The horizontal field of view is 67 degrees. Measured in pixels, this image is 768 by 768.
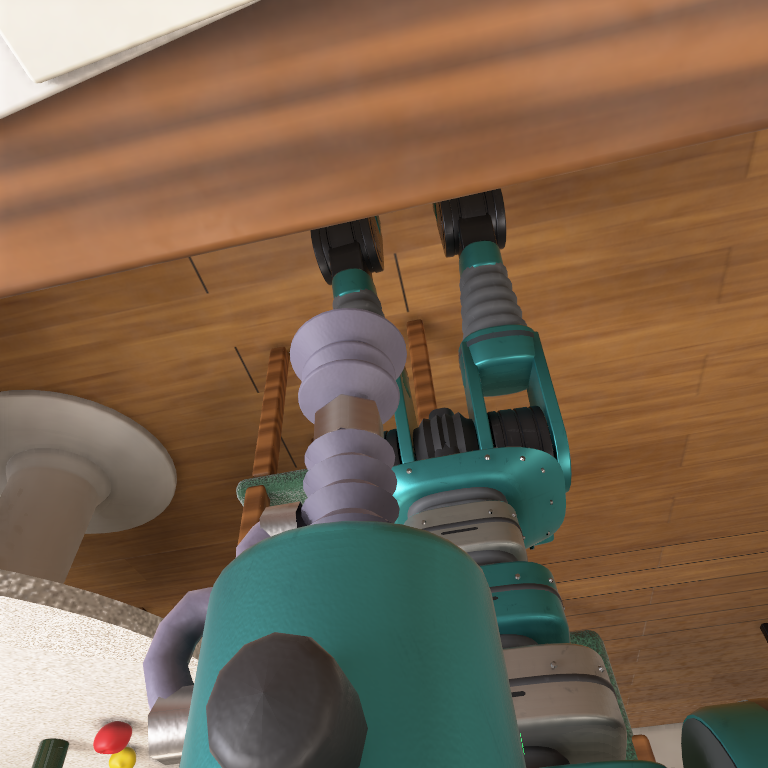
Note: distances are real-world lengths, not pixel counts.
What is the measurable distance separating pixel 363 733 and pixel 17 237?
1.344 feet

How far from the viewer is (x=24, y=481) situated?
169.0cm

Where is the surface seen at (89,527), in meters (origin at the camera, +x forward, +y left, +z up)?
(2.037, 1.034, -0.504)

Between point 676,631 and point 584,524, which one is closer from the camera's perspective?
point 584,524

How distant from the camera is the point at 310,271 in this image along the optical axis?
4.699 ft

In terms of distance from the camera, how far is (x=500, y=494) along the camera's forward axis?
616 mm

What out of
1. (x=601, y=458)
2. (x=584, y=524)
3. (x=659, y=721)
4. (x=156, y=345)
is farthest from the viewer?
(x=659, y=721)

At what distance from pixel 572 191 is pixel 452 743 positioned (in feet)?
4.651

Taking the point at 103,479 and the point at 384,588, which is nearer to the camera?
the point at 384,588

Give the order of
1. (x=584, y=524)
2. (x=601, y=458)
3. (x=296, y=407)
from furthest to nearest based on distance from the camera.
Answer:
(x=584, y=524) > (x=601, y=458) > (x=296, y=407)

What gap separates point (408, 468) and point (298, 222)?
32.7 centimetres

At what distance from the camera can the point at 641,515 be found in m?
2.249

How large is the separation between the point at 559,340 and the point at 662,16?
136.9cm

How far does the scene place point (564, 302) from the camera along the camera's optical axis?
60.44 inches

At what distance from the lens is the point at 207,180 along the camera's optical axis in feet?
1.145

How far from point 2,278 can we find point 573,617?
117.12 inches

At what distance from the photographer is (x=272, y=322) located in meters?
1.533

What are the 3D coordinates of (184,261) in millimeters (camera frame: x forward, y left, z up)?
(1396, 480, 295)

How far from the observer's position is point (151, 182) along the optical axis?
34.8 cm

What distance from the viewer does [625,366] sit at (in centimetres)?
170.5

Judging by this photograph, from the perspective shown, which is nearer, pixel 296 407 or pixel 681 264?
pixel 681 264

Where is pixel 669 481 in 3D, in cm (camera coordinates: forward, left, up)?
(210.6, -103.6, -35.4)

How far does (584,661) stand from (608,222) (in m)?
1.184
